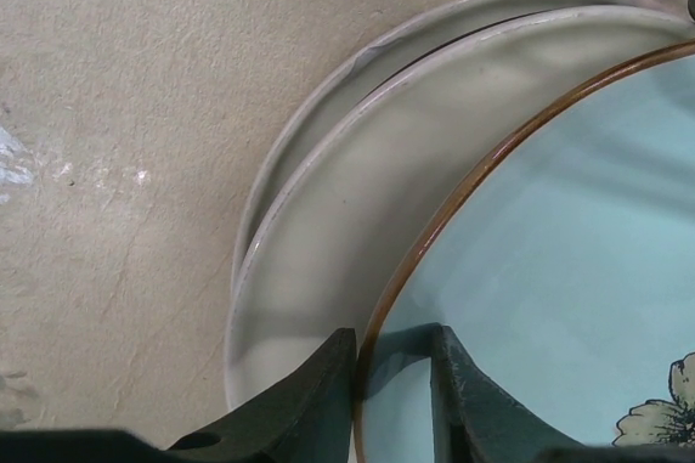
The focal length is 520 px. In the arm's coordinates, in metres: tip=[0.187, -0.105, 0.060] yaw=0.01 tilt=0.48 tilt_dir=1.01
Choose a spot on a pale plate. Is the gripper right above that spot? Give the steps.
Pale plate: at (667, 243)
Going straight down, the gripper lands at: (396, 337)
Error right in the image ≈ 0.088 m
Error up in the image ≈ 0.019 m
Image right, in the arm's axes = (cos(yaw), sin(yaw)) = (cos(0.01), sin(0.01)) = (1.000, 0.010)
Image up, in the arm's axes = (-sin(yaw), cos(yaw)) = (-0.010, 1.000)
Move = error right * image right + error up * image up = 0.088 * (1.000, 0.010) + 0.019 * (-0.010, 1.000) = (0.088, 0.020) m
Goal = tip + move = (0.187, -0.105) + (0.088, 0.020) = (0.275, -0.085) m
Length of the move = sqrt(0.088^2 + 0.020^2) = 0.090 m
Lined up (within 0.02 m)? 0.090 >= 0.02, so no
